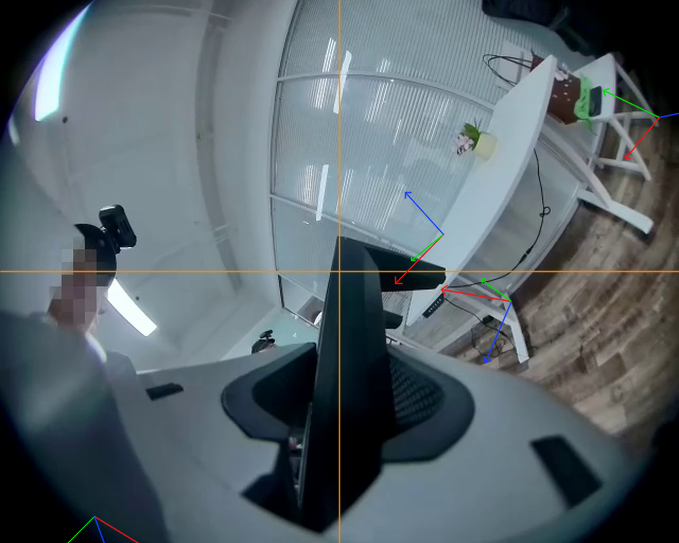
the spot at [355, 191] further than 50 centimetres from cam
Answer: yes
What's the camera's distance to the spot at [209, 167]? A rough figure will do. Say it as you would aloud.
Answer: one hundred fifty-seven centimetres
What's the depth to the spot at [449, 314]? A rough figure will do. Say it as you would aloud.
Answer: one hundred thirty-two centimetres
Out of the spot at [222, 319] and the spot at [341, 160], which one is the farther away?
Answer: the spot at [222, 319]
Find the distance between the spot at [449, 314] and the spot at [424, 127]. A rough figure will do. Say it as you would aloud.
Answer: one hundred fifty centimetres
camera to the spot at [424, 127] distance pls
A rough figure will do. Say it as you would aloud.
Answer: sixty-nine centimetres
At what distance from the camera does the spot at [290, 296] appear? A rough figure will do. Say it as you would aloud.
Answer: two hundred forty-nine centimetres
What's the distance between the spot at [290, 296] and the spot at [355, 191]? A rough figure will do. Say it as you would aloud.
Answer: one hundred ninety-six centimetres
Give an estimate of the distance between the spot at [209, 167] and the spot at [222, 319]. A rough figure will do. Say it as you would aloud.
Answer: two hundred forty-nine centimetres
